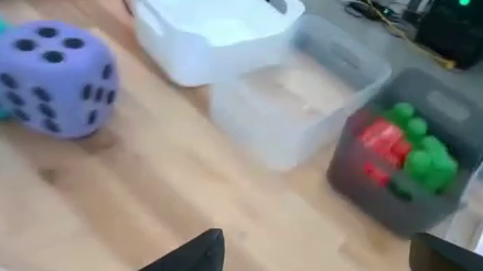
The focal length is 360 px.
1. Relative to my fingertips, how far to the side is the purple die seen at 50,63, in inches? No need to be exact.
About 8 in to the left, I think.
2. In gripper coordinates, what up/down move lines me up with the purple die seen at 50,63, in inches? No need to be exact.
Shift 2 in up.
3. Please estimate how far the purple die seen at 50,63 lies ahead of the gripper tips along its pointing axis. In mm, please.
Approx. 216 mm.
